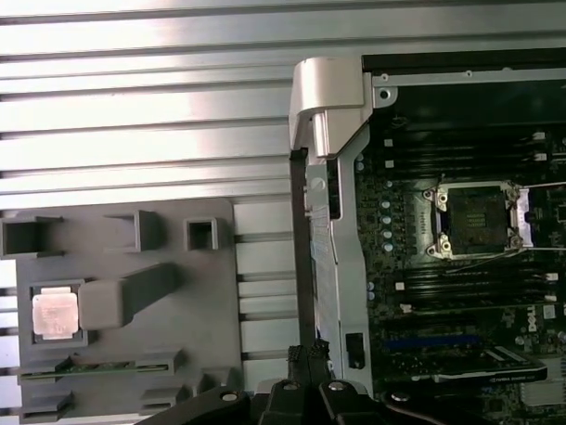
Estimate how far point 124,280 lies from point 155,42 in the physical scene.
Just about 26.6 centimetres.
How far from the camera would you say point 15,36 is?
Estimated at 38.2 centimetres.
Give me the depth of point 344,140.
Depth: 21.2 centimetres.
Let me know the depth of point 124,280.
Around 23.8 centimetres.
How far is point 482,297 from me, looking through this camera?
It's 35.4 centimetres away.
